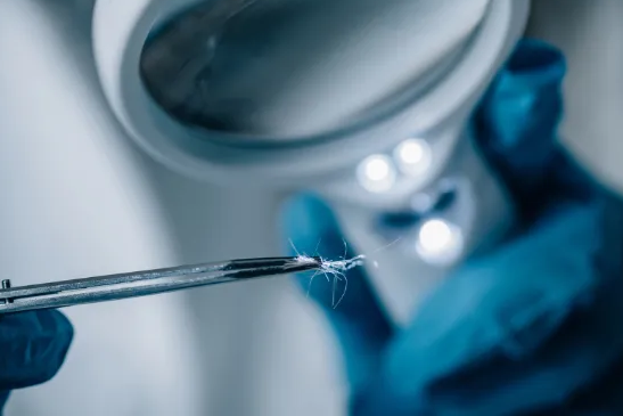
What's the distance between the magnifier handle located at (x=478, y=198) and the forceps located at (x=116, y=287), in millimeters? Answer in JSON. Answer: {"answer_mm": 108}
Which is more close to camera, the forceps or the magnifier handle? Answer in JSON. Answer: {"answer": "forceps"}
